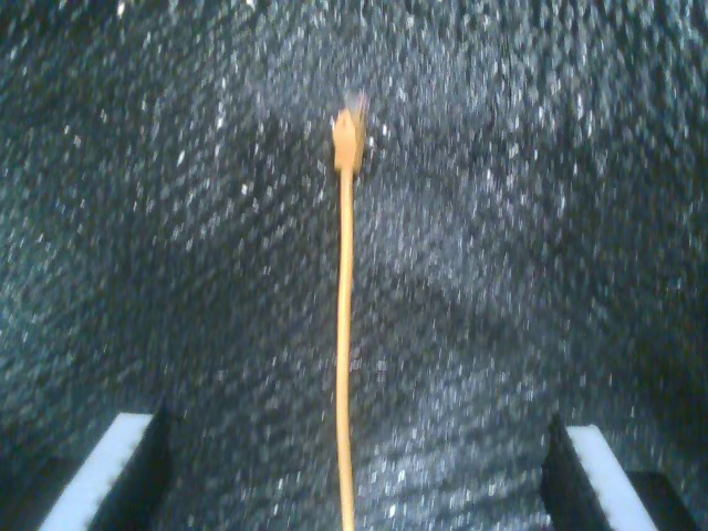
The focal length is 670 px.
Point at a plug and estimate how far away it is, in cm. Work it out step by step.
Pixel: (349, 138)
Endpoints: (345, 171), (351, 99)
Size in pixels = sqrt((351 - 345)^2 + (171 - 99)^2) = 72 px
Physical size: about 3.6 cm
Distance from the camera = focal length * physical size / size in pixels = 670 * 3.6 / 72 = 33.5 cm
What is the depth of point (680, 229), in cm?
34.3
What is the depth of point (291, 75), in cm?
34.0
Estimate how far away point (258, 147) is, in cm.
34.0
